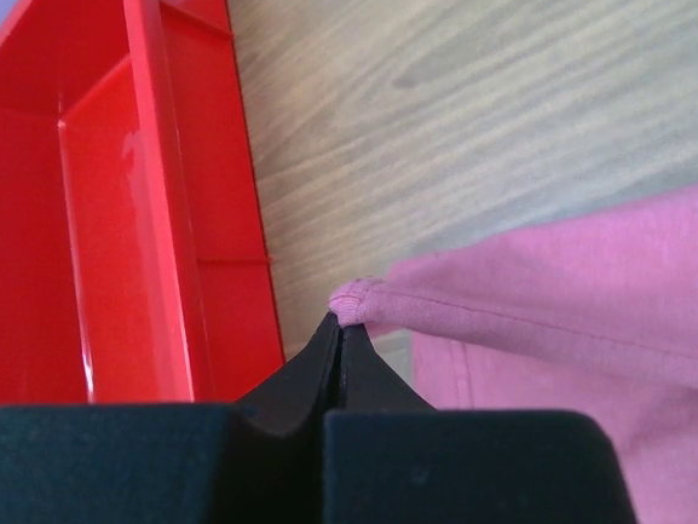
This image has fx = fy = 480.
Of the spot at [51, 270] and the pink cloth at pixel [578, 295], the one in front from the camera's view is the pink cloth at pixel [578, 295].
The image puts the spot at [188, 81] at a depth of ten inches.
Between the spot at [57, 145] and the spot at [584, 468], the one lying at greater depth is the spot at [57, 145].
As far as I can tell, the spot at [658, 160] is seven inches from the camera.
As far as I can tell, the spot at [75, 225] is eighteen inches from the camera.
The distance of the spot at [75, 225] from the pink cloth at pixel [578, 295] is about seventeen inches.
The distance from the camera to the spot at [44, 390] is sixteen inches.
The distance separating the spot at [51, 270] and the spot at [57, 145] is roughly five inches.
